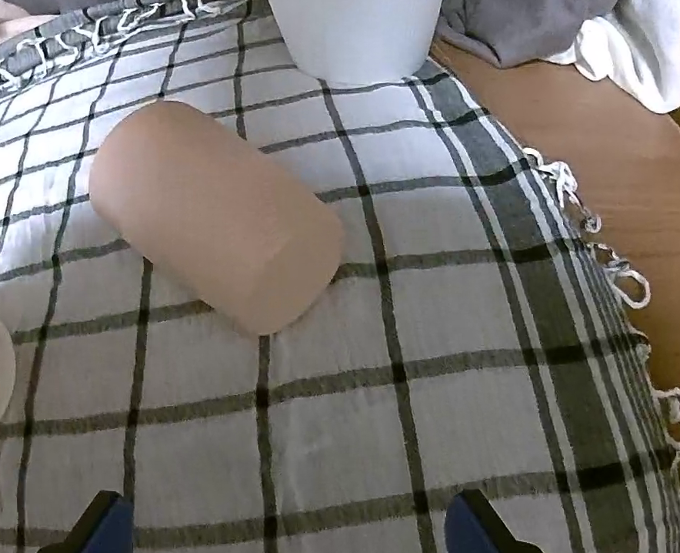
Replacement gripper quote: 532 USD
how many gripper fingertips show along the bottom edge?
There are two gripper fingertips showing.

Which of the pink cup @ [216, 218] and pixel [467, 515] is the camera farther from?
pink cup @ [216, 218]

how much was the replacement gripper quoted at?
The replacement gripper was quoted at 532 USD.

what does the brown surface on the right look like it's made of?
Wood, by the look of it

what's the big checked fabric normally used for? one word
Covering

